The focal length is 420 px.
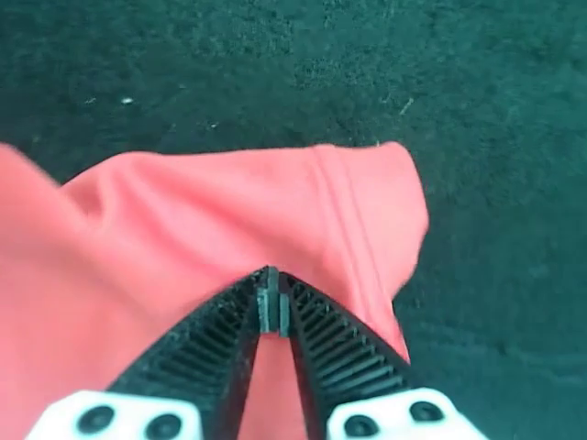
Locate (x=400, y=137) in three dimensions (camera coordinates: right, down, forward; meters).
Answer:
(0.042, -0.029, 0.158)

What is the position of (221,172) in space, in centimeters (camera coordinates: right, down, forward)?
(-2.2, -1.4, 13.9)

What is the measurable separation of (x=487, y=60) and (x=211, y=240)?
120 mm

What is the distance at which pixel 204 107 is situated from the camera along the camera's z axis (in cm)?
15.4

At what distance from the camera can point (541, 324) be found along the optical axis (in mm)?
169

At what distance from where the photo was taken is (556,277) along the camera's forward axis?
166mm

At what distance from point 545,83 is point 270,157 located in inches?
4.21

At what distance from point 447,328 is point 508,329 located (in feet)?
0.082

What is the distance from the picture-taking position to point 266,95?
0.506 feet

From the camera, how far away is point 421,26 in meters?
0.152

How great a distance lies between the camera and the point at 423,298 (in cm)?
16.7

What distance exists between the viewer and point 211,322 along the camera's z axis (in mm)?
105

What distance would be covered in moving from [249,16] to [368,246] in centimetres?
9.2

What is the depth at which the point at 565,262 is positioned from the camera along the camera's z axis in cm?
16.6

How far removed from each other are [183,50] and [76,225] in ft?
0.235

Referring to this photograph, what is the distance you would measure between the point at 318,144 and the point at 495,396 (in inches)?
5.00

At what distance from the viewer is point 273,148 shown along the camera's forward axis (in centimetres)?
15.7

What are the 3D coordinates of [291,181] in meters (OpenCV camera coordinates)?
(0.001, -0.011, 0.140)
